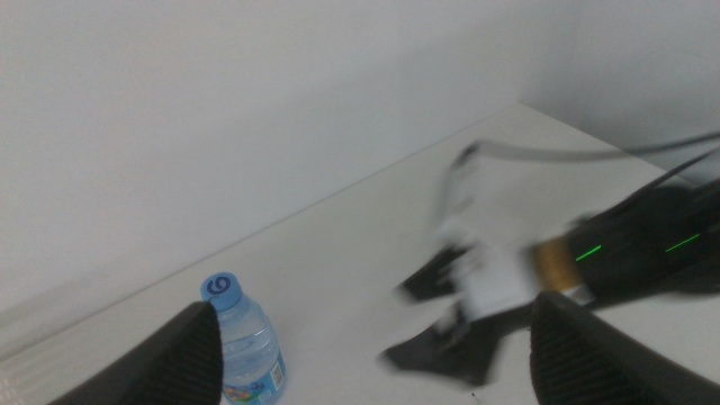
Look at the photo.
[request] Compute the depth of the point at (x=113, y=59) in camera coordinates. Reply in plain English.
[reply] 19.4 in, roughly.
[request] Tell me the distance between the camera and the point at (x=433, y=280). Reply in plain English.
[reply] Looks like 15.2 in.
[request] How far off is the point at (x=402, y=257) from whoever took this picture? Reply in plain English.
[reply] 25.8 in or so.
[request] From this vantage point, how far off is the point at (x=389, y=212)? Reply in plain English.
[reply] 28.5 in, roughly.
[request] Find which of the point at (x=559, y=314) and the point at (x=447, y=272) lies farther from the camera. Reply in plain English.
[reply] The point at (x=447, y=272) is more distant.
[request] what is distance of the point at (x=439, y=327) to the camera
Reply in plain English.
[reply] The point at (x=439, y=327) sits about 14.8 in away.
